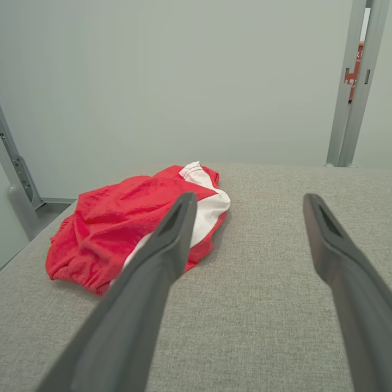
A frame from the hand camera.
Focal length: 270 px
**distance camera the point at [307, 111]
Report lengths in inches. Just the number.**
26.3

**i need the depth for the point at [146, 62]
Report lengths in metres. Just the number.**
0.698

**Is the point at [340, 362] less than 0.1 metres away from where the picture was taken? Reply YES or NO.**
NO.

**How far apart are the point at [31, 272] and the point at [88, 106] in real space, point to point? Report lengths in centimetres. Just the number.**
60.5

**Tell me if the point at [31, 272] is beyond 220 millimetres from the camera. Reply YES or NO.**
YES.

